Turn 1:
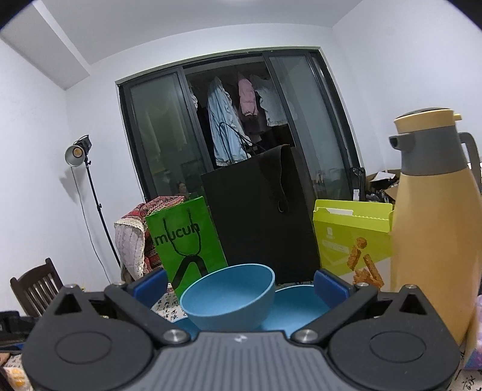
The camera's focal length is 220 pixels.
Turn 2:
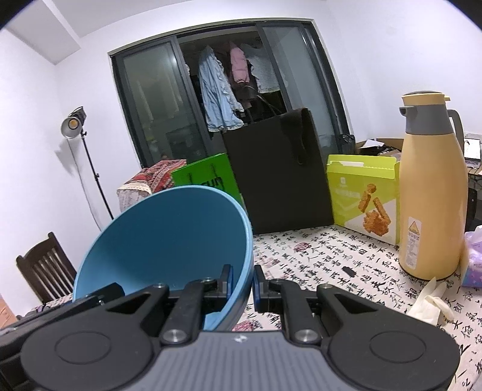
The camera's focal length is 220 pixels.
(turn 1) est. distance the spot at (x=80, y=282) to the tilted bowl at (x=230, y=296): 1.58 m
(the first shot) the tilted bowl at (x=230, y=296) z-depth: 0.39 m
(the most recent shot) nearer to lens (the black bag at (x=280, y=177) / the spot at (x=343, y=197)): The spot at (x=343, y=197)
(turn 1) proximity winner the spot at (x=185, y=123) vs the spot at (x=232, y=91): The spot at (x=185, y=123)
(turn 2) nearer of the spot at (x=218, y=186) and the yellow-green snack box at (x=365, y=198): The yellow-green snack box at (x=365, y=198)
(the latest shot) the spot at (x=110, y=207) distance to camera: 1.69 m
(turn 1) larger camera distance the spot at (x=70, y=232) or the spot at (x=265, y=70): The spot at (x=265, y=70)
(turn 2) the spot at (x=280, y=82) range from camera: 2.08 m
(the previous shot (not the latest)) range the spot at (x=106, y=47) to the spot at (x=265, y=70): 1.91 m
